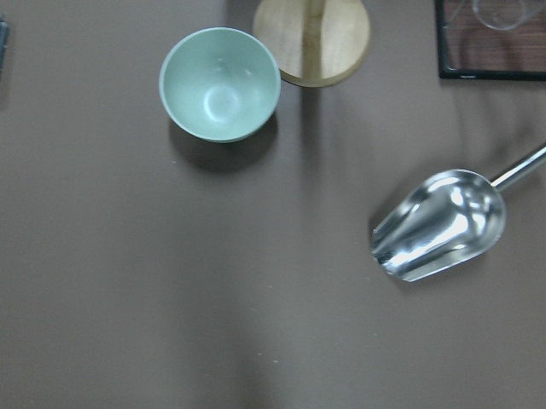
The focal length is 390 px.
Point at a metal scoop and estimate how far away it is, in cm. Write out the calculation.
Location: (452, 219)
Edges: (447, 170), (481, 252)
Span in pixels = √((481 − 447)² + (252 − 170)²) = 89 px
Real span ≈ 9.6 cm
Depth = focal length × real span / span in pixels = 390 × 9.6 / 89 = 42.1 cm
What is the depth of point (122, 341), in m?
0.450
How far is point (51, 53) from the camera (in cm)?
50.7
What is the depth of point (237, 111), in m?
0.485
